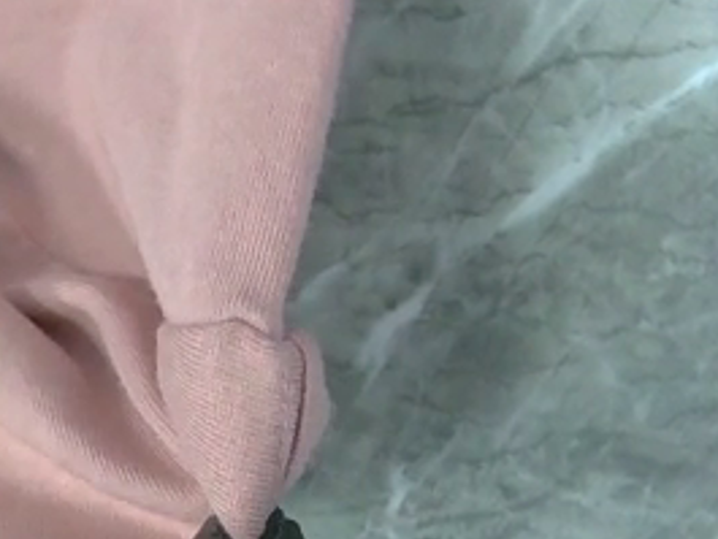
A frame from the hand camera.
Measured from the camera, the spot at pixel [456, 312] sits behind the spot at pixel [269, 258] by 4.5 centimetres.
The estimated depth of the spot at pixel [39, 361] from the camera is 18.8 centimetres.
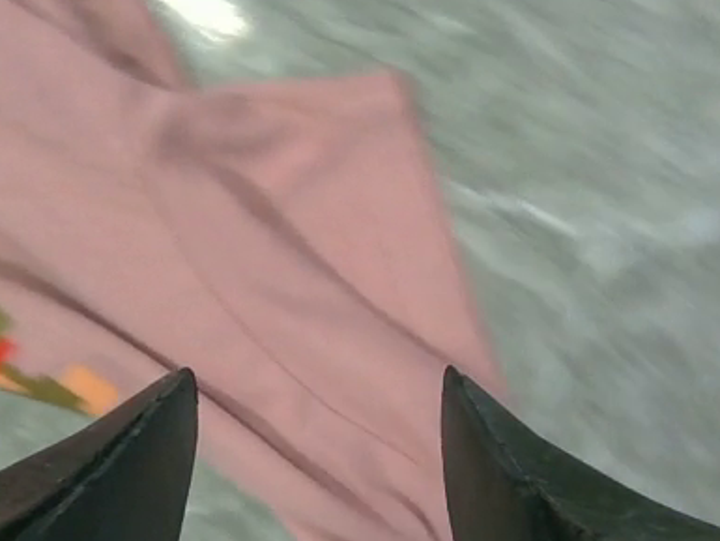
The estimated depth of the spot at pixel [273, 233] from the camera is 31.6 centimetres.
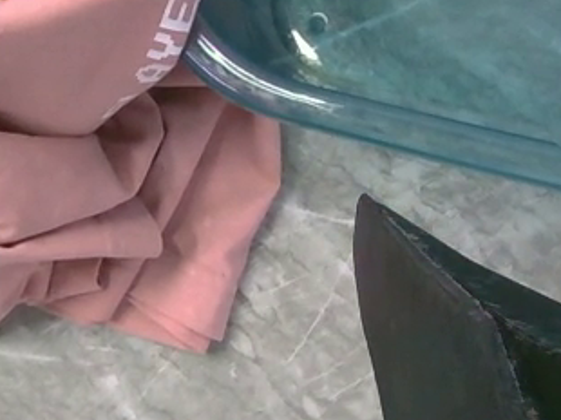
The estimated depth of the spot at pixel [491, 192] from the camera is 31.4 centimetres.
